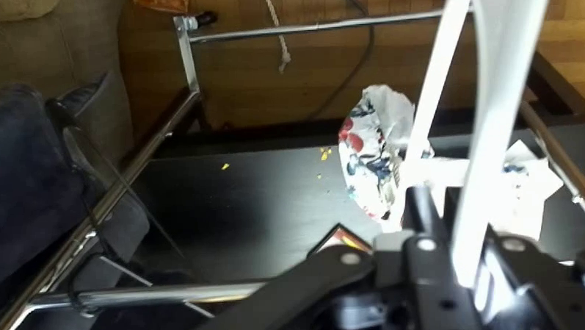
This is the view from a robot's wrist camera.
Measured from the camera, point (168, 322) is 0.91 m away.
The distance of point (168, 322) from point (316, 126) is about 0.48 m.
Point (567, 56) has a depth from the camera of 1.29 m.
